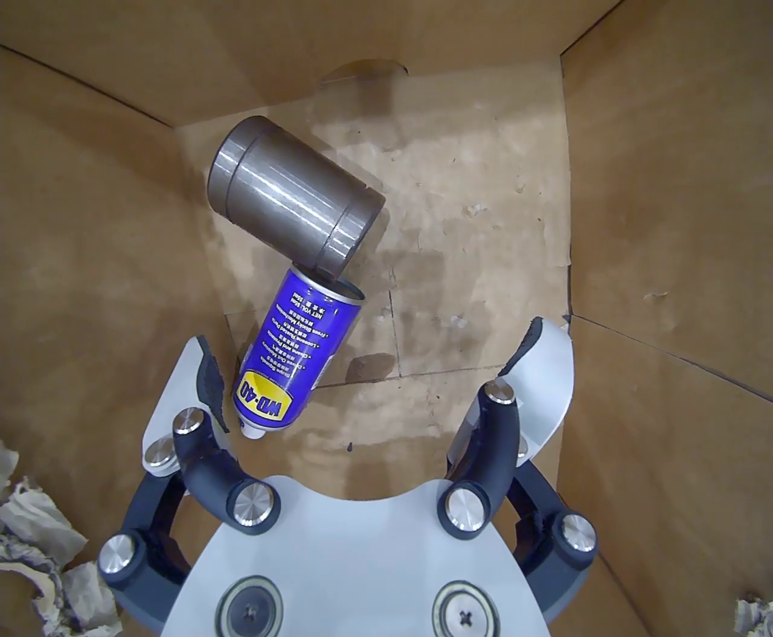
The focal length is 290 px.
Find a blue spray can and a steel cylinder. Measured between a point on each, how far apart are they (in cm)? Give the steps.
Blue spray can: at (295, 357), depth ~ 14.6 cm
Steel cylinder: at (295, 199), depth ~ 12.1 cm
Offset across the image ~ 7.0 cm
Depth offset = 14.6 - 12.1 = 2.5 cm
Straight-line distance = sqrt(offset across the image**2 + depth offset**2) = sqrt(7.0**2 + 2.5**2) = 7.4 cm
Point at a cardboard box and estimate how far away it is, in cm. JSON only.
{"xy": [665, 212], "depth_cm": 10.6}
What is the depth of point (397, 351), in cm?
19.3
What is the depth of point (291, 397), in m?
0.155
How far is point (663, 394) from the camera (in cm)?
11.7
